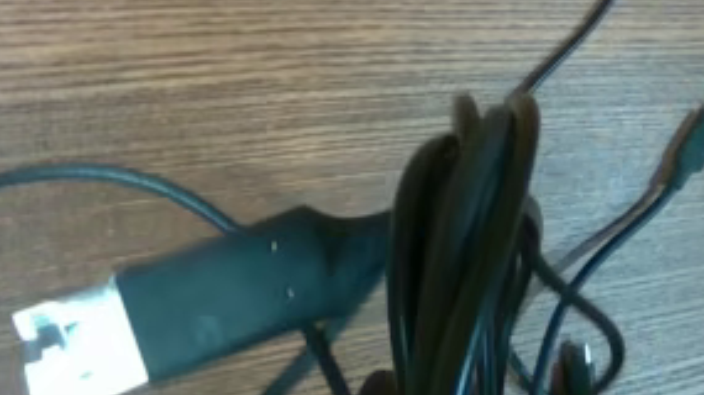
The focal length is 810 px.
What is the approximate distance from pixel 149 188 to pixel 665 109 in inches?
7.48

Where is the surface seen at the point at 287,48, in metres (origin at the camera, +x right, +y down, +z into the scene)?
(-0.019, -0.046, 0.246)

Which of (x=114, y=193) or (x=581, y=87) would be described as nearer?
(x=114, y=193)

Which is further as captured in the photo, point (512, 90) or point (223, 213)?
point (512, 90)

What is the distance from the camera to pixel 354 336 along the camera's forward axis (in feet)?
0.839

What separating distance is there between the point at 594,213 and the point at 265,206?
120 mm

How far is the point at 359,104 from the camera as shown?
0.254 metres

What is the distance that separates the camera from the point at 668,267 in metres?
0.298

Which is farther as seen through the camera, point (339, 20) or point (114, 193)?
point (339, 20)

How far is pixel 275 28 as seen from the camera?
24.4cm

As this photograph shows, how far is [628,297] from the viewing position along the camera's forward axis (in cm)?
29.2

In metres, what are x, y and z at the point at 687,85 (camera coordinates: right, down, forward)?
(0.131, -0.044, 0.300)

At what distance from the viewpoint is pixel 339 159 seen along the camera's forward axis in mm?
252

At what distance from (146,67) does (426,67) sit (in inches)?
3.45

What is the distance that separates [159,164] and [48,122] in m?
0.031

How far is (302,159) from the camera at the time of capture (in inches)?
9.78

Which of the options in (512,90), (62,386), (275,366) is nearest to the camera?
(62,386)

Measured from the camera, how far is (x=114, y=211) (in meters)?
0.231

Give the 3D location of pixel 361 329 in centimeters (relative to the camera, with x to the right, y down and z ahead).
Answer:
(0.4, 4.1, 25.7)

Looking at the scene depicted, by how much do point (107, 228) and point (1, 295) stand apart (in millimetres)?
31

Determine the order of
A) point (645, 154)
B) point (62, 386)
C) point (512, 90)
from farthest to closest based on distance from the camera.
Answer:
point (645, 154) → point (512, 90) → point (62, 386)

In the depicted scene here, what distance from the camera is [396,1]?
0.844ft

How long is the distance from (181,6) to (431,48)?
0.081 metres
